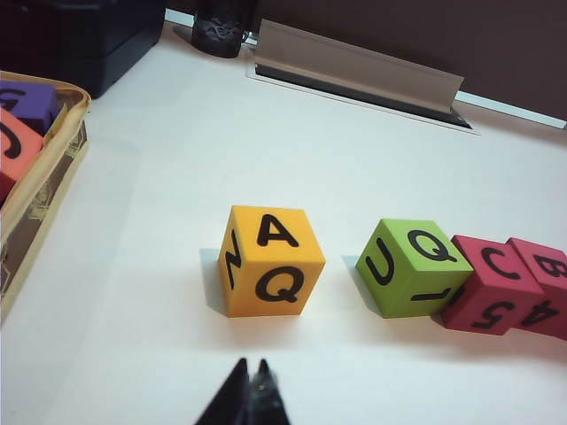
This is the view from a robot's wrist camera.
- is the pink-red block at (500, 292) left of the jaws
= No.
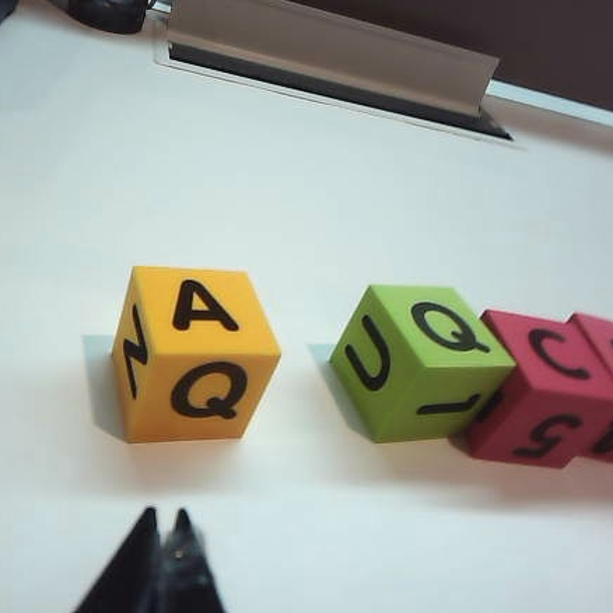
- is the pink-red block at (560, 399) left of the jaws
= No.
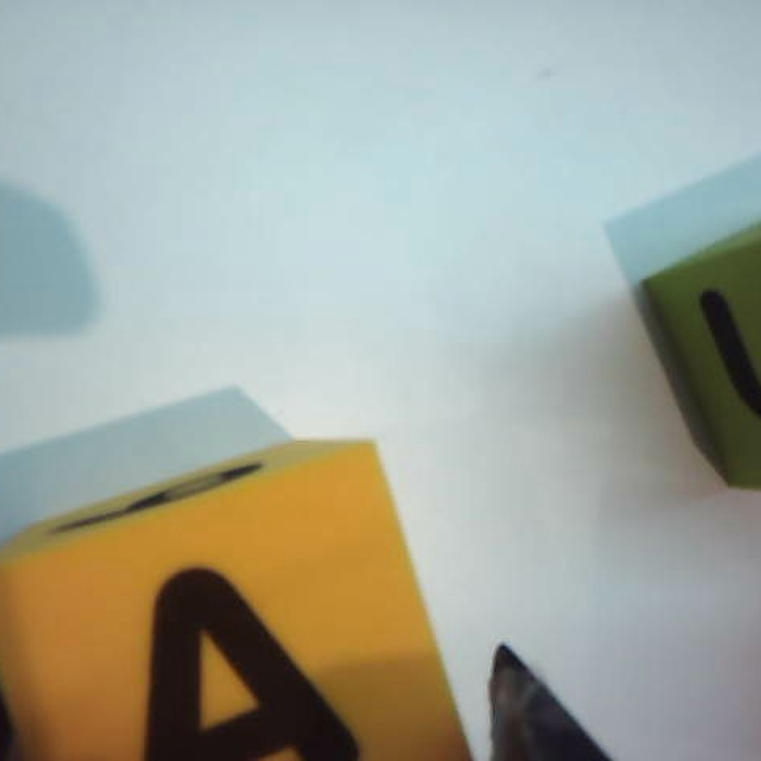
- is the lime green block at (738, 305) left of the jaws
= No.
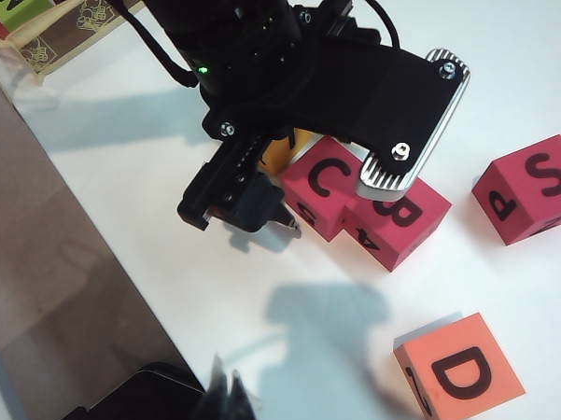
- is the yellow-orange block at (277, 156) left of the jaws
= No.
